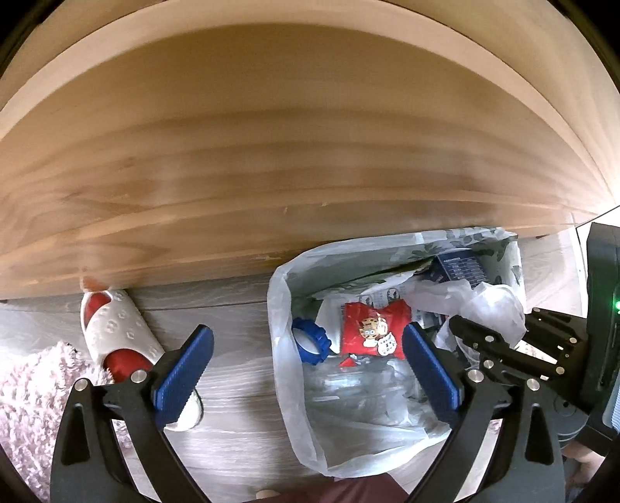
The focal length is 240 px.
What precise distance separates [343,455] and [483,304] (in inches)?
6.41

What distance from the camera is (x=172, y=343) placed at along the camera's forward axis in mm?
293

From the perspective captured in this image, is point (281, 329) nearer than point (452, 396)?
No

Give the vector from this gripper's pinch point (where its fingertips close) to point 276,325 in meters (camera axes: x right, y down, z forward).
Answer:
(-0.018, 0.005, 0.010)

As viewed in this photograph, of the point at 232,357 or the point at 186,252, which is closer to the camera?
the point at 186,252

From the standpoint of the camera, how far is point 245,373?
29.9 cm

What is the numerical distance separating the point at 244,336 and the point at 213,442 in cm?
18.8

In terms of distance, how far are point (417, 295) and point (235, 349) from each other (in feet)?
0.799

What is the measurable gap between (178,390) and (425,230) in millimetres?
183

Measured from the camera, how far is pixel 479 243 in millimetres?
206

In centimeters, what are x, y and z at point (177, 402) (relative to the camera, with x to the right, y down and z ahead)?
(-4.9, 5.4, 6.9)

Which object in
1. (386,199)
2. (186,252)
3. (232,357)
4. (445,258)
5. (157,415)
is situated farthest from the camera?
(232,357)

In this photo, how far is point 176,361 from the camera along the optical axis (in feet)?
0.258

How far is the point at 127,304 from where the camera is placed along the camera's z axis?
0.876 ft

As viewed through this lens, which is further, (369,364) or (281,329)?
(369,364)

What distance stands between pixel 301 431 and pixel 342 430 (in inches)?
3.53

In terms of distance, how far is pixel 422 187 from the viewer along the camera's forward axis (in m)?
0.100

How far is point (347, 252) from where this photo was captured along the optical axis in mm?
158

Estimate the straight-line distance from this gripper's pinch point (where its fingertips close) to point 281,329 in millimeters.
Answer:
19

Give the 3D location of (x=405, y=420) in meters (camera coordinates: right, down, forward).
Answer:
(0.100, 0.161, 0.185)

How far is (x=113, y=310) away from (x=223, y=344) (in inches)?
6.57

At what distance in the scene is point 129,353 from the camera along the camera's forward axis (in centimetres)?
21.8

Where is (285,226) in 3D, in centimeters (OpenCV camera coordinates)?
(-1.1, -1.8, 12.5)

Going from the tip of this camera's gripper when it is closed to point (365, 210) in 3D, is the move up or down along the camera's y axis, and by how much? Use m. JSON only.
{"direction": "up", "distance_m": 0.061}

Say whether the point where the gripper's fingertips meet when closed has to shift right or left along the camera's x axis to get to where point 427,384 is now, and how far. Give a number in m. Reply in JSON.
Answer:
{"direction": "right", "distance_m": 0.051}

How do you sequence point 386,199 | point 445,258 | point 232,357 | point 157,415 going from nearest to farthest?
point 157,415, point 386,199, point 445,258, point 232,357

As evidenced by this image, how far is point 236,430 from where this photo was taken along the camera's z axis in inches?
10.81
